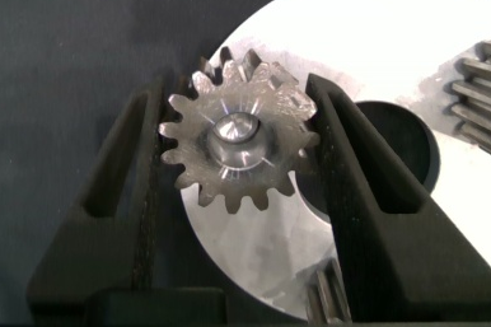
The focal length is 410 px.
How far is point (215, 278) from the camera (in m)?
0.174
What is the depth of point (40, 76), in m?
0.162
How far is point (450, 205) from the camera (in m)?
0.151
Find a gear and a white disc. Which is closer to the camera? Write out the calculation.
Gear: pixel (244, 138), depth ≈ 10.8 cm
White disc: pixel (374, 29), depth ≈ 13.8 cm
Depths: 10.8 < 13.8
Closer: gear
